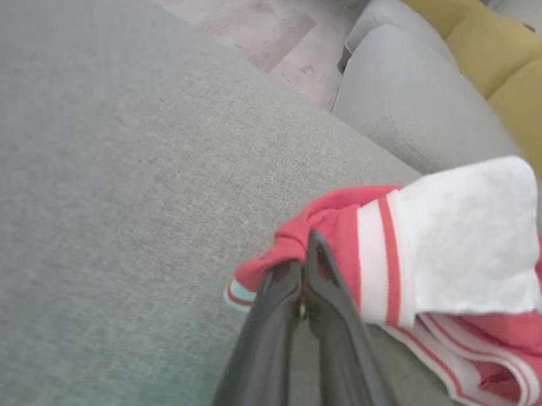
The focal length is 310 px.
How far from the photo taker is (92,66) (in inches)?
7.65

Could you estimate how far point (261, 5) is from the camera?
1.68m

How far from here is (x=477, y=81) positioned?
1457mm

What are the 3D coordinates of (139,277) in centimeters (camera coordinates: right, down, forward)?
(-5.0, 2.9, 12.4)

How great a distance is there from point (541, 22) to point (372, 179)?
2.50 metres

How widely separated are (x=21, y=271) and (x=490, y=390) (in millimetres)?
211

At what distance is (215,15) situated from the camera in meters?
1.31

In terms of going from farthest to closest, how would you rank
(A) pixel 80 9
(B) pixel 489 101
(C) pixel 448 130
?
(B) pixel 489 101 > (C) pixel 448 130 > (A) pixel 80 9

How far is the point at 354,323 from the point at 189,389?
72 mm

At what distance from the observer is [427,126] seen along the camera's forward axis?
544mm

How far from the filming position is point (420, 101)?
616 millimetres

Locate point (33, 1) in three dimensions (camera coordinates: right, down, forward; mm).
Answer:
(-156, -133, 217)

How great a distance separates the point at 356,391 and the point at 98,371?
0.09 m

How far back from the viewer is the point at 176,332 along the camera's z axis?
0.383 ft

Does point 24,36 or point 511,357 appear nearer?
point 511,357

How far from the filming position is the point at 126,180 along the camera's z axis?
0.491ft

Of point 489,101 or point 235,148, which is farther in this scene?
point 489,101
